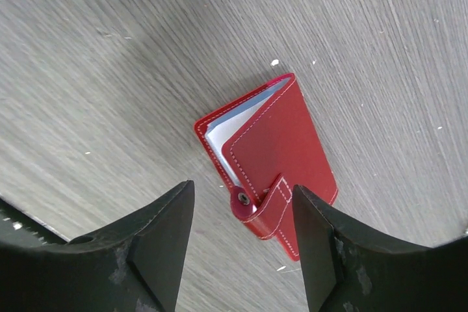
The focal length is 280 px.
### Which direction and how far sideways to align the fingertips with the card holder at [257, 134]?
Just about 0.4 in to the right.

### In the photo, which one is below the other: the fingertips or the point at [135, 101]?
The fingertips appear below the point at [135, 101] in the photo.

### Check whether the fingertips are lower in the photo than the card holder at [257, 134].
Yes.

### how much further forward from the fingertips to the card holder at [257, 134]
Something like 1.2 in.

